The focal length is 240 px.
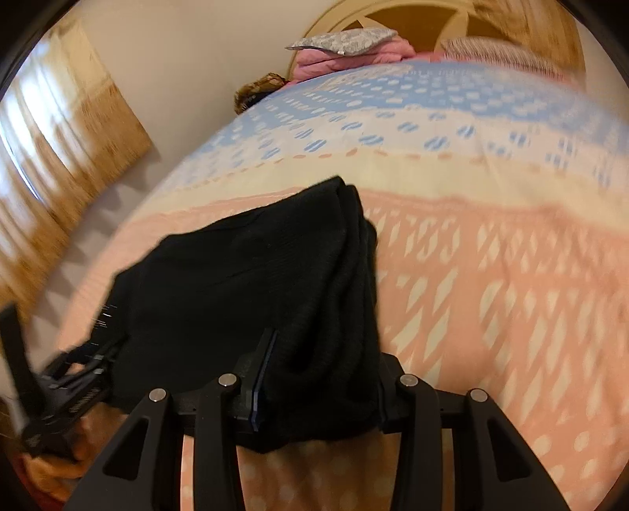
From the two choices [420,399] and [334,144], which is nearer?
[420,399]

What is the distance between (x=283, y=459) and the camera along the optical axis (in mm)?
92

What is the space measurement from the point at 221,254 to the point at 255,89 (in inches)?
59.99

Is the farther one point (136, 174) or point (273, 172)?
point (136, 174)

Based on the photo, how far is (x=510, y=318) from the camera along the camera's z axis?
3.60 inches

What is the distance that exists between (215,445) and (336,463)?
0.228 ft

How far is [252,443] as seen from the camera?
0.293ft

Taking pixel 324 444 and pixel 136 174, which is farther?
pixel 136 174

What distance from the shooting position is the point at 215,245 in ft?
0.521

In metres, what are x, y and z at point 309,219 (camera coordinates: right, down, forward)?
(-0.004, -0.029, 0.135)

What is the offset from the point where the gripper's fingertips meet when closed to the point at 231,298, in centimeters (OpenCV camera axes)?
(-5.2, -2.0, 0.7)

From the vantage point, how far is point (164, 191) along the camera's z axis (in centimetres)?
45.1

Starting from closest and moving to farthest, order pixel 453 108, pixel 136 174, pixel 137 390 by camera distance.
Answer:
pixel 137 390 < pixel 453 108 < pixel 136 174

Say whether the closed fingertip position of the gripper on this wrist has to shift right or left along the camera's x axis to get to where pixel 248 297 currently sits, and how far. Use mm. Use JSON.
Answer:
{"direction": "left", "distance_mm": 40}

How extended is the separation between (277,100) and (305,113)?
16.20 inches

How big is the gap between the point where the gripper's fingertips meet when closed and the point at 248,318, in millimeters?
41

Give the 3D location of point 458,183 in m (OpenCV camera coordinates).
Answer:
(0.113, -0.069, 0.161)

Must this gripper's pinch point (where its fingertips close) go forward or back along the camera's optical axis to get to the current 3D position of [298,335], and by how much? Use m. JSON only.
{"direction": "back", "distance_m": 0.027}

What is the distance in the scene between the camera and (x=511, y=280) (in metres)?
0.103

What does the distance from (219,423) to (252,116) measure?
0.790 m

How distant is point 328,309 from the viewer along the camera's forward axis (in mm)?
112

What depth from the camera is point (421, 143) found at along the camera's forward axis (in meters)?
0.210

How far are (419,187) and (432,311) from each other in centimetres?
10.6

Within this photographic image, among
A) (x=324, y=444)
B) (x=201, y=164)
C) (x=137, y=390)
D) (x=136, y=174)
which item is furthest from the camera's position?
(x=136, y=174)

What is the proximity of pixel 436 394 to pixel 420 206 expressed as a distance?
0.440 feet

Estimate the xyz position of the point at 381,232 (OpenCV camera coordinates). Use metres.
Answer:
(0.044, -0.025, 0.159)

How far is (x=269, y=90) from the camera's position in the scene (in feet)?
3.776
